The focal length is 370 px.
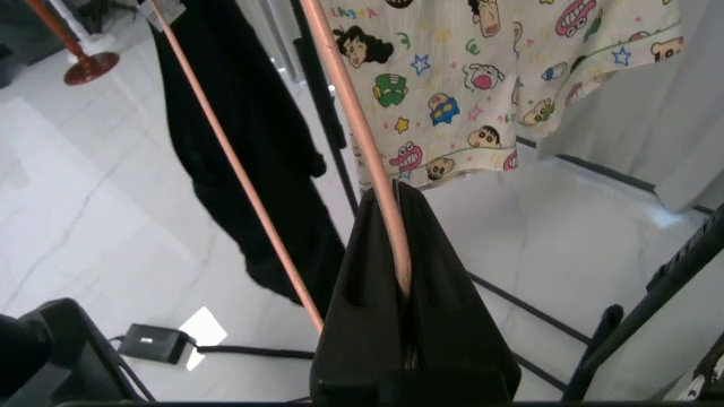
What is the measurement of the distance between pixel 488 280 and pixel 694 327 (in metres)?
0.505

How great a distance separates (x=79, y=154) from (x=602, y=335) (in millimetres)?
2447

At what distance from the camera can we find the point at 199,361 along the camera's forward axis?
1.131m

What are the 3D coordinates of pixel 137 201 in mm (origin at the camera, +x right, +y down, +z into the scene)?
(-980, -14, 1634)

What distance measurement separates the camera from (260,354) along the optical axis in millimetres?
1105

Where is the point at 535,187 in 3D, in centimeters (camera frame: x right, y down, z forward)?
(62.4, -6.2, 126.2)

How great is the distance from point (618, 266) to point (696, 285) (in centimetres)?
18.2

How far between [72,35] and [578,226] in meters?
3.281

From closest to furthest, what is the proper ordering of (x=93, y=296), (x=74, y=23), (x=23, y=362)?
(x=23, y=362), (x=93, y=296), (x=74, y=23)

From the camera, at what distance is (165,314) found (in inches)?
49.27

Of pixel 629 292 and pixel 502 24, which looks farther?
pixel 629 292

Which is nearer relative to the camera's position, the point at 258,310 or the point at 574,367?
the point at 574,367

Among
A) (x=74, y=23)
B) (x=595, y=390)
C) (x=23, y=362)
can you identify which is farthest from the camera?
(x=74, y=23)

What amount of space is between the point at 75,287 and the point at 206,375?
738 millimetres

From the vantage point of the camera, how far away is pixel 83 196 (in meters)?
1.742

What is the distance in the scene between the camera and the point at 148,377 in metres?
1.131

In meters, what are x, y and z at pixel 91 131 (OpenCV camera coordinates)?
(-1.519, -0.421, 2.083)

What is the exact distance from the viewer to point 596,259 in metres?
1.066

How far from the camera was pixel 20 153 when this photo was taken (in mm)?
2105

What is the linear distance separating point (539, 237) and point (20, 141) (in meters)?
2.838

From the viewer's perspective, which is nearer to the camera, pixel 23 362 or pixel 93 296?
pixel 23 362

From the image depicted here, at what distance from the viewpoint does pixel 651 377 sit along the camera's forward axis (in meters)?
0.866

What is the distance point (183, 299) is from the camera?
127.8cm
